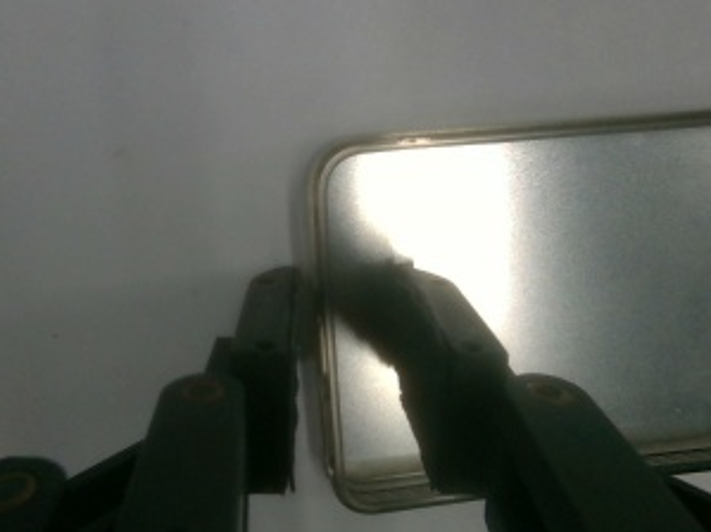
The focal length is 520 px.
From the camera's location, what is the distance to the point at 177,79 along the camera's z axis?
0.094m

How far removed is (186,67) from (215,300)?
0.046 meters

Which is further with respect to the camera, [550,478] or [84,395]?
[84,395]

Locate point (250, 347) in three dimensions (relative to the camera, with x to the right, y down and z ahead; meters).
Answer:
(-0.014, 0.011, 0.069)

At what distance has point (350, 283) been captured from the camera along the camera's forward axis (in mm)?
110

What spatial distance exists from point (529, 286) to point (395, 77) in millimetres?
54

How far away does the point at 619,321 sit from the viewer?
126 mm

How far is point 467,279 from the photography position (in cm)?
11.5

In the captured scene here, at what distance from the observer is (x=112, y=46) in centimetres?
9.1

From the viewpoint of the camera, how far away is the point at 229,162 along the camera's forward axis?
100 millimetres

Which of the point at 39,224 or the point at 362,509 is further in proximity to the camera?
the point at 362,509

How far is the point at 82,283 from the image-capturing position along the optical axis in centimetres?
10.0

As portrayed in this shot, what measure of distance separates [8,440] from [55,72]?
80 millimetres

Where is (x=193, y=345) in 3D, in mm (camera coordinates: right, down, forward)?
(-35, 17, 108)

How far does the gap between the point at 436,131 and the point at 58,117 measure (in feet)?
0.240

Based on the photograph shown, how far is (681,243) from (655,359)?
2.8 cm

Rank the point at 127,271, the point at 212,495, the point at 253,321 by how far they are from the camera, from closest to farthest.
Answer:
1. the point at 212,495
2. the point at 253,321
3. the point at 127,271

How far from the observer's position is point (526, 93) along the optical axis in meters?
0.108

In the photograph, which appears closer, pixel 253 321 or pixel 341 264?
pixel 253 321

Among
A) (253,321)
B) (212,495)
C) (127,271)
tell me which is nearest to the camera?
(212,495)

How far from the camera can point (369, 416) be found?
4.71 inches

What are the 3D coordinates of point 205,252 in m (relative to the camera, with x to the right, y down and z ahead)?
(-0.031, -0.003, 0.104)

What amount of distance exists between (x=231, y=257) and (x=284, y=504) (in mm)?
60
